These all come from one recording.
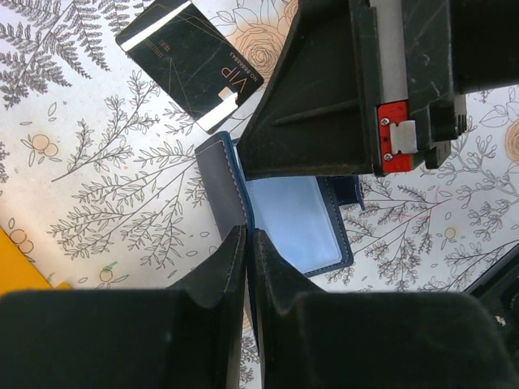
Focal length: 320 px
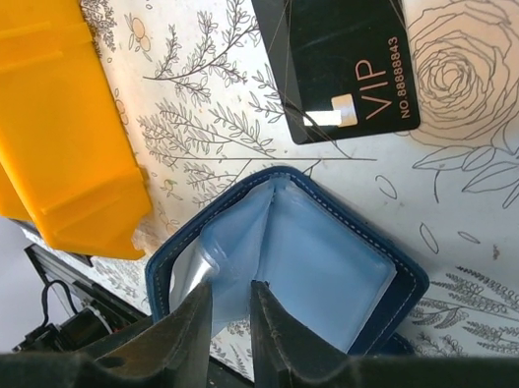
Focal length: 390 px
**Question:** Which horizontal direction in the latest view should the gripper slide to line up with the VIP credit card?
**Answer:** right

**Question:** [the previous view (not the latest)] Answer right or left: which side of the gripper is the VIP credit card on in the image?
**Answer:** left

